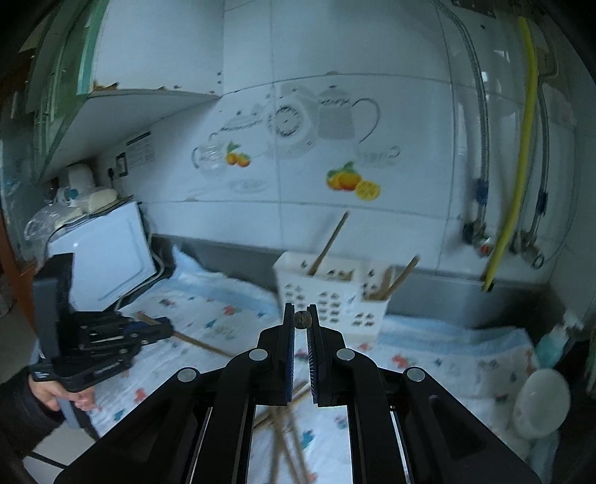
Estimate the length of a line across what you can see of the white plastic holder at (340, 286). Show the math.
Actual size ≈ 18.7 cm
Opposite edges: (278, 294), (387, 305)
Size in pixels = √((387 - 278)² + (305 - 294)²) = 110 px
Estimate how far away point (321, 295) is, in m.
0.364
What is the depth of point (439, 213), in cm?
35.0
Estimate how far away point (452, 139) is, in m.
0.286
